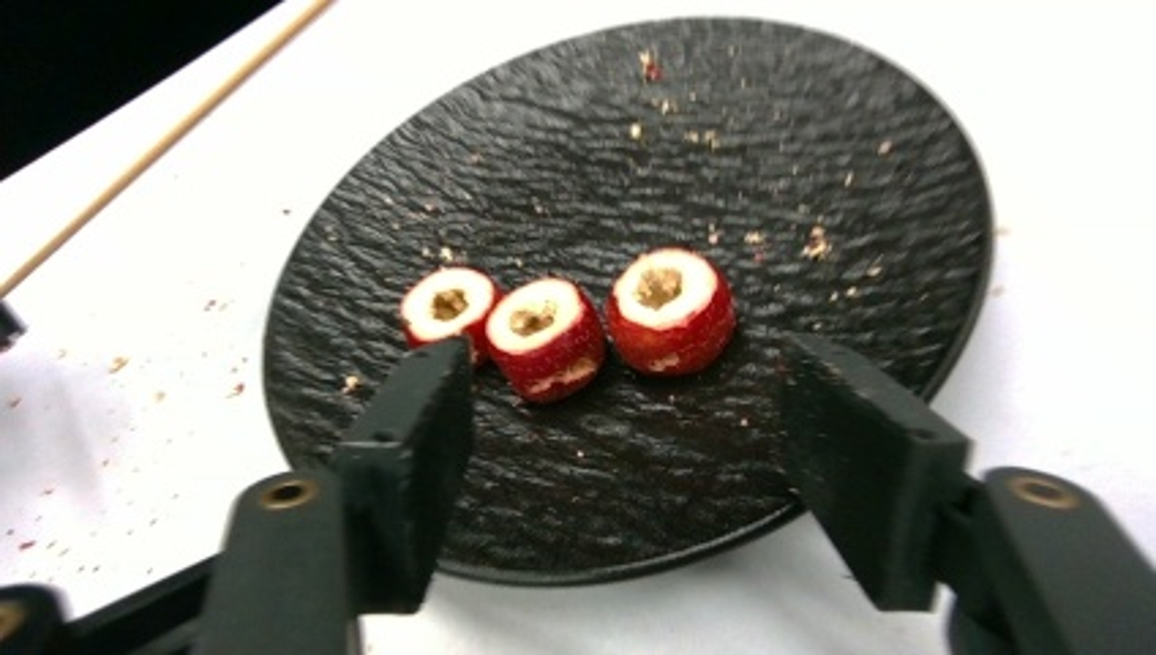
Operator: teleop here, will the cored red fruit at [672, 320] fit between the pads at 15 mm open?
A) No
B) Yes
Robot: A
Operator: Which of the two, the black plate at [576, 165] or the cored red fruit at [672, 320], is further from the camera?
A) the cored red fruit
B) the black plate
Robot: B
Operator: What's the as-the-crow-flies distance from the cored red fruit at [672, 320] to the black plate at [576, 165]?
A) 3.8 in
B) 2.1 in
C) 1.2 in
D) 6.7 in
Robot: A
